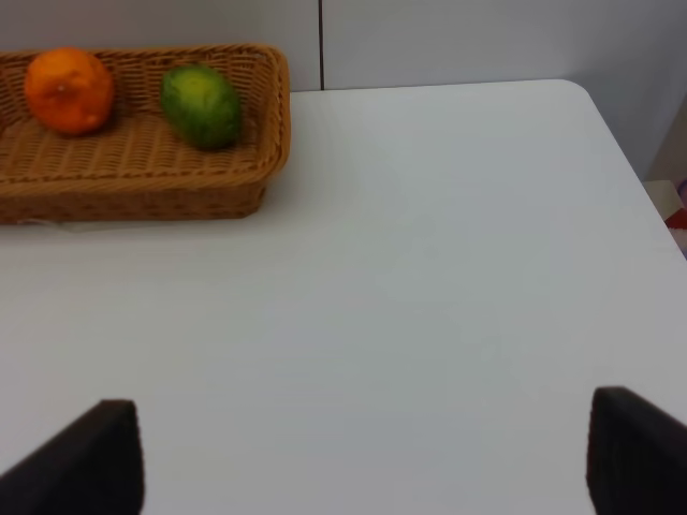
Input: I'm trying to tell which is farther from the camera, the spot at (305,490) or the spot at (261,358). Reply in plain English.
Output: Of the two, the spot at (305,490) and the spot at (261,358), the farther is the spot at (261,358).
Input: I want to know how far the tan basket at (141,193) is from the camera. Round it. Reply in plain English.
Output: The tan basket at (141,193) appears at a camera distance of 48 cm.
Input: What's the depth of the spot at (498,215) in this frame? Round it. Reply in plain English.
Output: Measured from the camera, the spot at (498,215) is 53 cm away.
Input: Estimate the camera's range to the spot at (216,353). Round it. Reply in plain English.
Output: The camera sees the spot at (216,353) at a depth of 44 cm.
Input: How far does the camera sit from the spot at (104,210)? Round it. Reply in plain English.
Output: The scene depth at the spot at (104,210) is 52 cm.
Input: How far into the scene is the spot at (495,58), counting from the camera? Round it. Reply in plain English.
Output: The spot at (495,58) has a depth from the camera of 65 cm.
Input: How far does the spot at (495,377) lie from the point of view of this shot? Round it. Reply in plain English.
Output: The z-distance from the camera to the spot at (495,377) is 43 cm.
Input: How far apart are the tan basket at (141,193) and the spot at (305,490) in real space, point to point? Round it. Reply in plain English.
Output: The real-world distance between the tan basket at (141,193) and the spot at (305,490) is approximately 24 cm.
